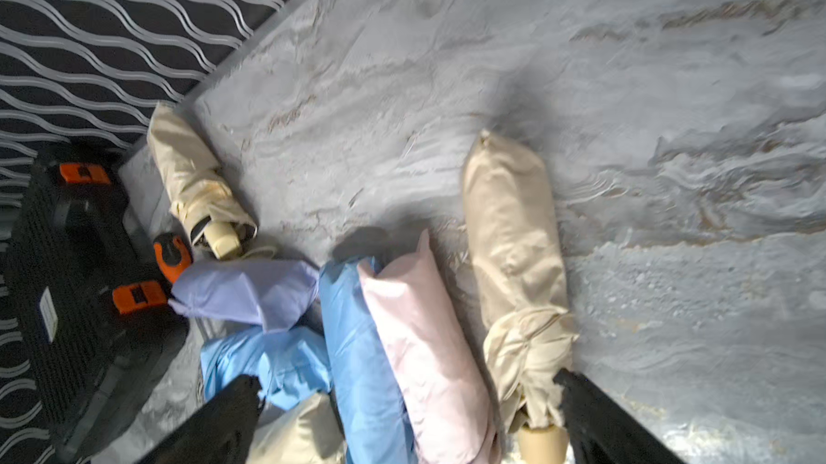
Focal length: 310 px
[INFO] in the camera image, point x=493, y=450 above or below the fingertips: below
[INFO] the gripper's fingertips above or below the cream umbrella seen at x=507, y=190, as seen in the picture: below
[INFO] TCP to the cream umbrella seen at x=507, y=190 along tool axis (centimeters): 11.8
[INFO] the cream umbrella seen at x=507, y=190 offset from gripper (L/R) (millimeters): 58 to the right
